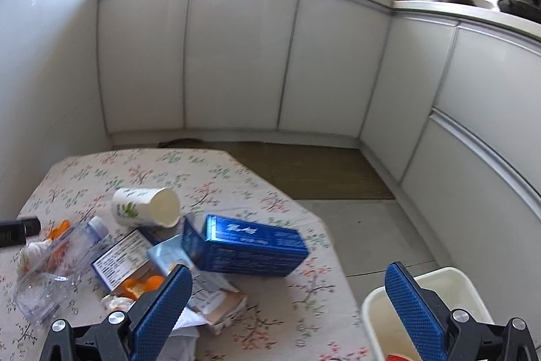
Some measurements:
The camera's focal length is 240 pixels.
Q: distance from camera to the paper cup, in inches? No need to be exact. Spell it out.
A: Ten inches.
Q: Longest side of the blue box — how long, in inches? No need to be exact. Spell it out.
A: Five inches.
